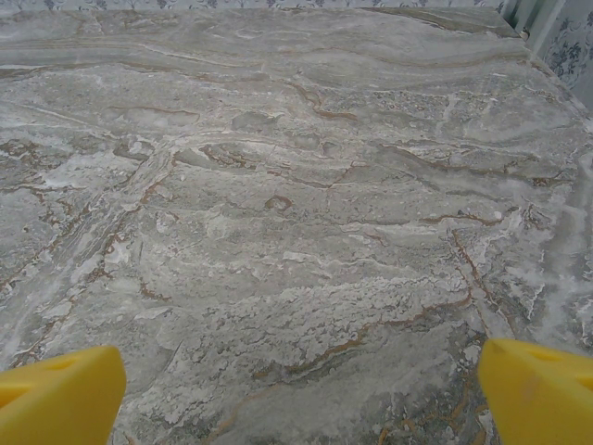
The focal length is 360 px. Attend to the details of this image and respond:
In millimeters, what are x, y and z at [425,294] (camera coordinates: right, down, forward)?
(60, 34, 171)

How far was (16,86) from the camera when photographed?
0.901ft

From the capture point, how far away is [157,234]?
0.628 ft

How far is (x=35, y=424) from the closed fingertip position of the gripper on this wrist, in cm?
5.6

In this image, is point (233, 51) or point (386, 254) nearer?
point (386, 254)

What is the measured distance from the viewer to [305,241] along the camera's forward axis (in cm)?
18.9

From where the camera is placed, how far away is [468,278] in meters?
0.177

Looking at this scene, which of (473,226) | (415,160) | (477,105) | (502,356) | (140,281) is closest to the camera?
(502,356)

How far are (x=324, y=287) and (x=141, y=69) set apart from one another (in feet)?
0.787

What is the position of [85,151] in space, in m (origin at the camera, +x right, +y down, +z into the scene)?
(-0.137, -0.045, 0.231)

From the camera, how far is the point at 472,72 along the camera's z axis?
0.295 meters

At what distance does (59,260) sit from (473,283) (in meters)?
0.205

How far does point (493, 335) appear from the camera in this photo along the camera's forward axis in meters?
0.159

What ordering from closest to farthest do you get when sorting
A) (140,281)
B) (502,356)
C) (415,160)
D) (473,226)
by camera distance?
(502,356) → (140,281) → (473,226) → (415,160)

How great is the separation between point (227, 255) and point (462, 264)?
11.9cm

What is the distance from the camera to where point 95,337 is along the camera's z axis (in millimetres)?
157

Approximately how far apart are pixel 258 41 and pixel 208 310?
25.6 cm

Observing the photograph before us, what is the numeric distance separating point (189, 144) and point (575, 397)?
0.226m

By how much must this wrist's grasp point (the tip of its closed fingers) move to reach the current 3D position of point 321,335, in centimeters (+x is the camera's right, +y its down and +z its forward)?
(0.9, 1.4, 6.5)

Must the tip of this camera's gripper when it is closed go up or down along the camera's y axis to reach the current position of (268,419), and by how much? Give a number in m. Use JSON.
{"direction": "down", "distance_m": 0.040}

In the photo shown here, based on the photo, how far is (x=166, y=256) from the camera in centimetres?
18.3

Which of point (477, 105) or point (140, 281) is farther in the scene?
point (477, 105)

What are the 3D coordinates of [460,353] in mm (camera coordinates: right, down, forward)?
(69, 56, 154)

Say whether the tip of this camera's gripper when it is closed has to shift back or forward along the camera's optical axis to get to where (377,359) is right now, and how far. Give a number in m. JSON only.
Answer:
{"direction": "forward", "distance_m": 0.059}

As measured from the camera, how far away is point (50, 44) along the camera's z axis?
31.6 centimetres

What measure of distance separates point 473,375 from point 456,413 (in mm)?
18

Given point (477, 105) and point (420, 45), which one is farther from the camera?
point (420, 45)
